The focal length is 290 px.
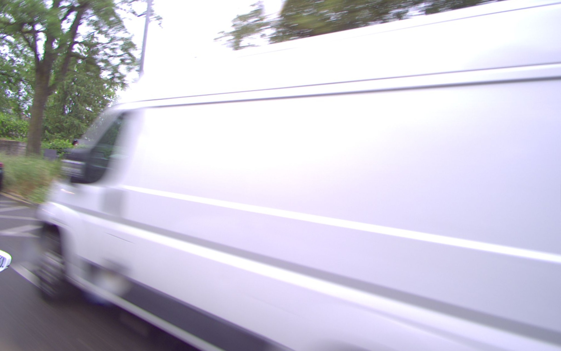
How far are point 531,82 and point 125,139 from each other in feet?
8.76

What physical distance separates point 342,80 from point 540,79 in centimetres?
80

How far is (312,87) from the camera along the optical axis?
1697 mm

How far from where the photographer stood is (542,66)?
1.05 meters

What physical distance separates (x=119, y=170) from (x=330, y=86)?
1940mm

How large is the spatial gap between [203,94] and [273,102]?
0.63m

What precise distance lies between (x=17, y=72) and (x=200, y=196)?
85.8 ft

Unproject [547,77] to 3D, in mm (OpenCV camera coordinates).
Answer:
(987, -379, 1072)

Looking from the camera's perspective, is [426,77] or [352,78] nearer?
[426,77]

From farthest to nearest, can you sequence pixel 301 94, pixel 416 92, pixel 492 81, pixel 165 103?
pixel 165 103 > pixel 301 94 > pixel 416 92 > pixel 492 81

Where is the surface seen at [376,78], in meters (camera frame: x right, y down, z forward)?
(0.45, -0.48, 1.38)

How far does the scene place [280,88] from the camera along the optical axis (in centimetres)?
178

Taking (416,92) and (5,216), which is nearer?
(416,92)

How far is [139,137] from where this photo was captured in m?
2.43

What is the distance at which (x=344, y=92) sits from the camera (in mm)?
1611

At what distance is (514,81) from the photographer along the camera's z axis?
1160 mm

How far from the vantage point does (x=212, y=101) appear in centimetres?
209

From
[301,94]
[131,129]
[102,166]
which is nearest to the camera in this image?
[301,94]

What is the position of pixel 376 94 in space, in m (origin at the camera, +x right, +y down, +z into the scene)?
(0.45, -0.40, 1.36)

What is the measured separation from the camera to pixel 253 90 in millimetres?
1914

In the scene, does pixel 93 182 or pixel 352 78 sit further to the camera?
pixel 93 182

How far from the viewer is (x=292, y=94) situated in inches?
66.8

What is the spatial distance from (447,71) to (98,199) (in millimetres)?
2809
